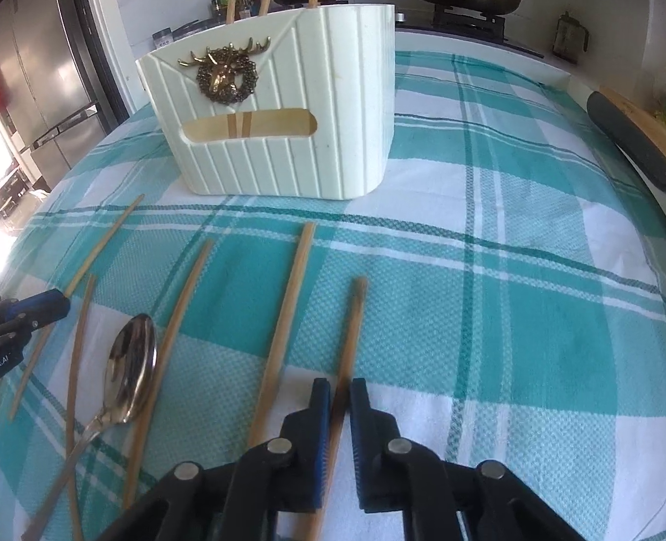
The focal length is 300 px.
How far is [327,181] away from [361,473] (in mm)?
162

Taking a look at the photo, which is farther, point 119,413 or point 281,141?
point 281,141

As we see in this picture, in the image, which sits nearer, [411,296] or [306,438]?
[306,438]

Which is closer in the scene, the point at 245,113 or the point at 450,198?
the point at 245,113

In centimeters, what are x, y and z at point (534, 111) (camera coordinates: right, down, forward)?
(27.2, -23.1, 30.4)

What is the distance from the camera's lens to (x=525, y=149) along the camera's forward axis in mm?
230

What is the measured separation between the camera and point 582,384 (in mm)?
104

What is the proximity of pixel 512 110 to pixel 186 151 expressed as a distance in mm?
369

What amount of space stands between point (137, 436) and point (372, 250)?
0.525ft

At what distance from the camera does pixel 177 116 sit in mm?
162

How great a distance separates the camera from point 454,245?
164 mm

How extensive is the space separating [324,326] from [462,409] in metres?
0.074

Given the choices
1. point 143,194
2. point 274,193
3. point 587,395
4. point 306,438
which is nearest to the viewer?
point 306,438

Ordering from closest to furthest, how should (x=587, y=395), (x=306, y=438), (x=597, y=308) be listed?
1. (x=306, y=438)
2. (x=587, y=395)
3. (x=597, y=308)

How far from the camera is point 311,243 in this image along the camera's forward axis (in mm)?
169

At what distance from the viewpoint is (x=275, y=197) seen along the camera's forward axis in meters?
0.206

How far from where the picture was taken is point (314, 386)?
0.352 ft

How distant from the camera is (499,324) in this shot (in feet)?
0.432

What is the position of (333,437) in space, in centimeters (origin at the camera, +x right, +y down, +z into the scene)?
(0.0, 6.7, 10.9)

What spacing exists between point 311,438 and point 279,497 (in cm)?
2.1

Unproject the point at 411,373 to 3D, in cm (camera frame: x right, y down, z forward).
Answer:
(3.4, 4.5, 12.3)

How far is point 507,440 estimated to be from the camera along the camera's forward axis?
97 millimetres

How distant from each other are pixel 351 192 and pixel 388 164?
5.2 cm
